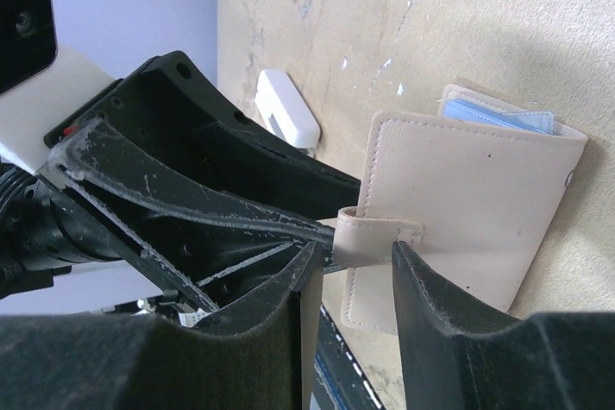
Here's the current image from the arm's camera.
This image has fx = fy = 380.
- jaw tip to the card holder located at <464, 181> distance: 5 cm
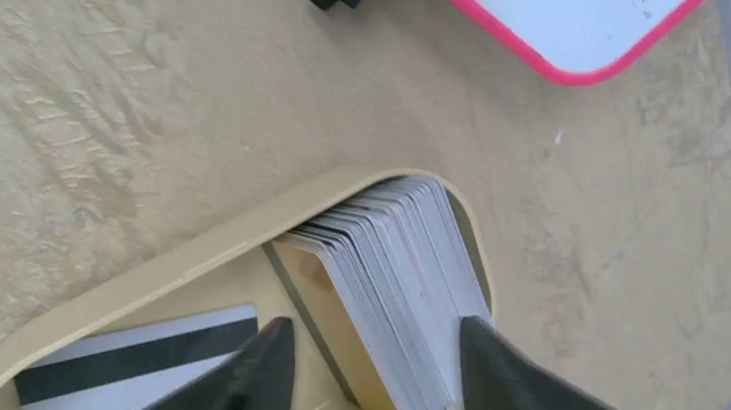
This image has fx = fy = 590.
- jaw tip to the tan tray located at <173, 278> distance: 7 cm
